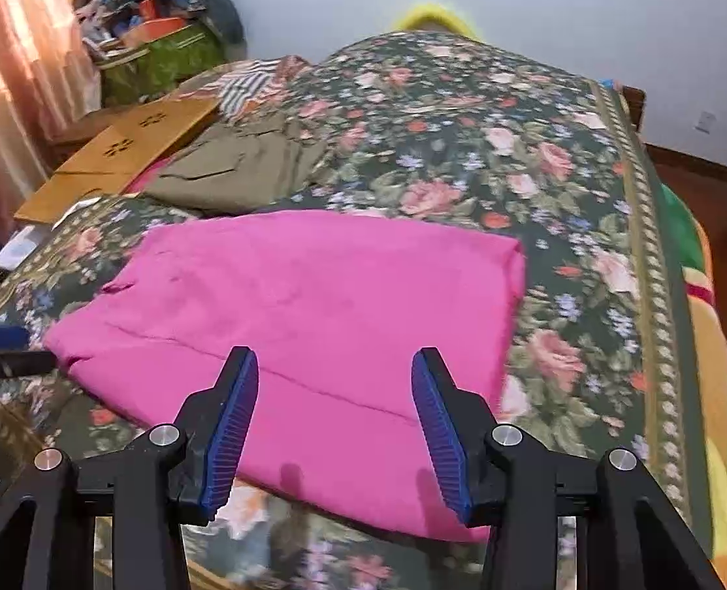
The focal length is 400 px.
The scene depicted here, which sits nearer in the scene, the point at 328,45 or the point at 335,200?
the point at 335,200

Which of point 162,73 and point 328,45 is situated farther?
point 328,45

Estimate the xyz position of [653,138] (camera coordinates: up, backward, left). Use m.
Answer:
(0.649, -1.345, -1.303)

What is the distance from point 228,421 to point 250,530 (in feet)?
0.32

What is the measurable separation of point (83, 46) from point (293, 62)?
122.4 cm

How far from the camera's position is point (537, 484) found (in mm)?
64

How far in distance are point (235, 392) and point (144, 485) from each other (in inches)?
1.49

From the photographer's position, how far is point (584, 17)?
3.602 ft

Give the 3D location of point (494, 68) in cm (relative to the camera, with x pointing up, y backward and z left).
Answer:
(41.3, -63.8, -25.2)

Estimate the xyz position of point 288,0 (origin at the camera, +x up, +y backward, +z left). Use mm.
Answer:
(1271, -1392, 305)

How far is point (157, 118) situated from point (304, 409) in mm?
972

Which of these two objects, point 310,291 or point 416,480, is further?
point 310,291

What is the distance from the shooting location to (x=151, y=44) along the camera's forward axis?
124.7cm

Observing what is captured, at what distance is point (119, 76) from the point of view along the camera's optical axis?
1.37m

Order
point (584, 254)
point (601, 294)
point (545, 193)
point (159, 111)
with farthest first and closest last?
point (159, 111), point (545, 193), point (584, 254), point (601, 294)

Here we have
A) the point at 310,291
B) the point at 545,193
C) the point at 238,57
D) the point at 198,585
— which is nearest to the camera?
the point at 198,585

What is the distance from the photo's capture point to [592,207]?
1.289 ft

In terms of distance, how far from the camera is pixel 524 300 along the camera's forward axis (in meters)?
0.32

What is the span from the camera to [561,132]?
1.459 feet

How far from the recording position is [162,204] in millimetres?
460

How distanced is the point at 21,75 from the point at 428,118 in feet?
5.87

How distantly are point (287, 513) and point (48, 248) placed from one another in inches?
17.89

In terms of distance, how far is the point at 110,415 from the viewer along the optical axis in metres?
0.20
